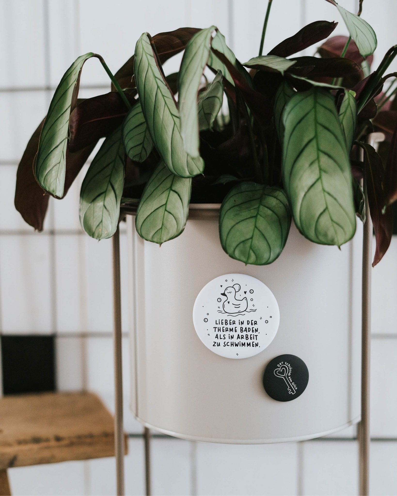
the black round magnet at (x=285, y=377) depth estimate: 36.1cm.
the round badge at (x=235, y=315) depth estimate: 36.4cm.
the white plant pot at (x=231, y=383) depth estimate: 36.8cm.
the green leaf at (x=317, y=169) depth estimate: 31.2cm.
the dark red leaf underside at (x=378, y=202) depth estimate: 36.9cm.
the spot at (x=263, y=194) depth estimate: 35.0cm.
